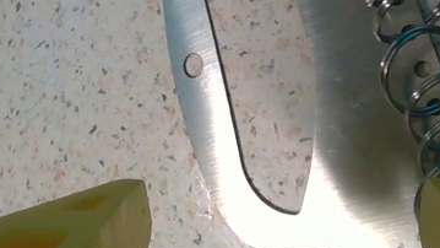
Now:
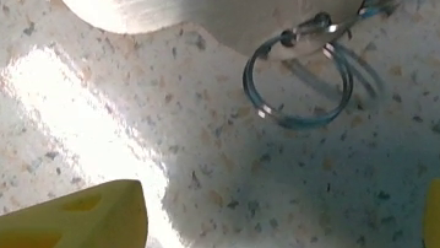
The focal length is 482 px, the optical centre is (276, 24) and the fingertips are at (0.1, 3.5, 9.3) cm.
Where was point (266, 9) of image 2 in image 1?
[392, 242]
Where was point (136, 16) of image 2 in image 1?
[280, 237]
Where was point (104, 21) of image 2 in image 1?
[255, 239]
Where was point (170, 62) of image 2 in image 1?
out of view
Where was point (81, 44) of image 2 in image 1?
out of view
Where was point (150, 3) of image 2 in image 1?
[291, 225]
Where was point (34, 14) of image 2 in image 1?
[201, 227]
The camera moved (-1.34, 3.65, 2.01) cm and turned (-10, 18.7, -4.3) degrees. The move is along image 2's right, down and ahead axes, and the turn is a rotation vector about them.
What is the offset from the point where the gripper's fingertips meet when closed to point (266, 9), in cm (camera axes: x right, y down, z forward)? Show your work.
Same point in image 1: (392, 242)
Lens distortion: small
Corrected for the turn = (392, 242) rotated by (10, -18.7, 4.3) degrees = (218, 145)
Shift in y = 145 - 9 = 136 px
Pixels from centre = 145 - 24 = 121 px
Depth = (focal length · move down - pixels from centre · move ahead) / shift = (482 · 3.65 - 121 · 2.01) / 136 = (1759.3 - 243.21) / 136 = 1516.09 / 136 = 11.1 cm
Right of the camera = (x - centre x) · depth / focal length = (266 - 276) · 11.1 / 482 = -0.2 cm
Down from the camera = (y - centre y) · depth / focal length = (9 - 24) · 11.1 / 482 = -0.3 cm
Offset = (right, down, depth) - fingertips = (-0.2, -0.3, 11.1) - (0.1, 3.5, 9.3) = (-0.3, -3.8, 1.8) cm
If I closed now, would that point be between the fingertips? no
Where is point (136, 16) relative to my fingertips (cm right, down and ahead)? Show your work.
Same point in image 1: (280, 237)
Lens distortion: small
Corrected for the turn = (280, 237) rotated by (10, -18.7, 4.3) degrees = (109, 145)
Shift in y = 145 - 16 = 129 px
Pixels from centre = 145 - 24 = 121 px
Depth = (focal length · move down - pixels from centre · move ahead) / shift = (482 · 3.65 - 121 · 2.01) / 129 = (1759.3 - 243.21) / 129 = 1516.09 / 129 = 11.8 cm
Right of the camera = (x - centre x) · depth / focal length = (136 - 276) · 11.8 / 482 = -3.4 cm
Down from the camera = (y - centre y) · depth / focal length = (16 - 24) · 11.8 / 482 = -0.2 cm
Offset = (right, down, depth) - fingertips = (-3.4, -0.2, 11.8) - (0.1, 3.5, 9.3) = (-3.5, -3.7, 2.5) cm
If I closed now, would that point be between the fingertips? no
